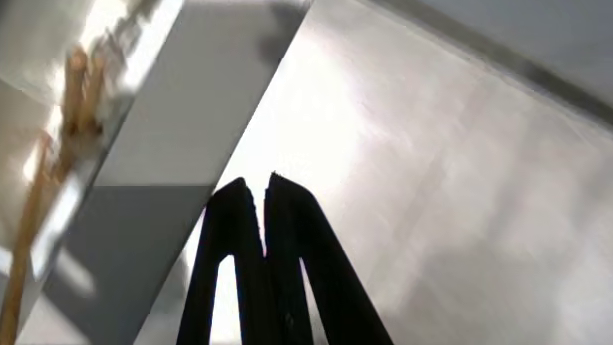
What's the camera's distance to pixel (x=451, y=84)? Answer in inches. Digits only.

36.6

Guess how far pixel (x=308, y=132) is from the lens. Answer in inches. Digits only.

35.7

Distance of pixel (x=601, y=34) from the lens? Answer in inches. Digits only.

26.7

